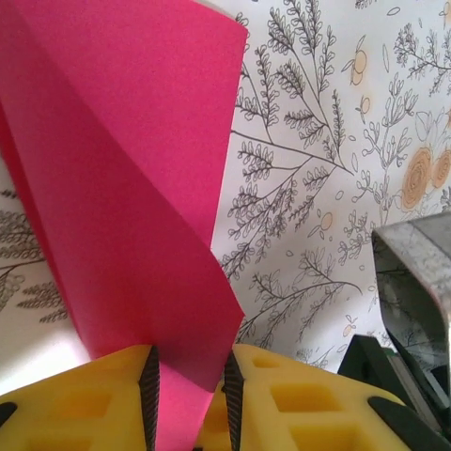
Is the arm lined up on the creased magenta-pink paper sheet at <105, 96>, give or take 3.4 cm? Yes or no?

No.

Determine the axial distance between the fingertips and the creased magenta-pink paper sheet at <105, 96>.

1 in.

